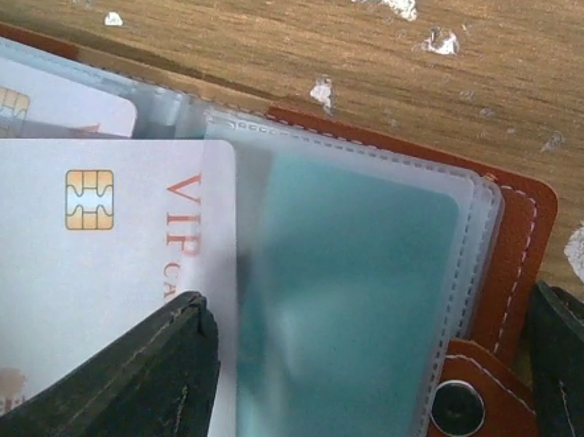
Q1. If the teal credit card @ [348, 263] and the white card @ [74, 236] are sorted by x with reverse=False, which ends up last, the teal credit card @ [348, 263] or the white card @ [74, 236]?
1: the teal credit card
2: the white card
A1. 1

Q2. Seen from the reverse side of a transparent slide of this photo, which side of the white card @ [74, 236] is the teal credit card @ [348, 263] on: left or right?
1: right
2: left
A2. 2

